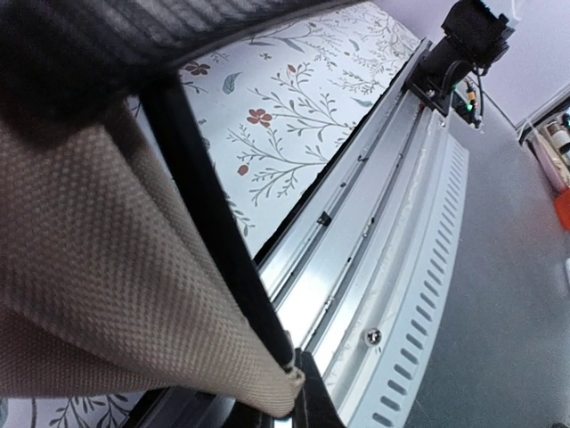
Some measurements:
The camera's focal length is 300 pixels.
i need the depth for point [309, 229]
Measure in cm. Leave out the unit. 18.2
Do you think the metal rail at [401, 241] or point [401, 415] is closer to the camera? point [401, 415]
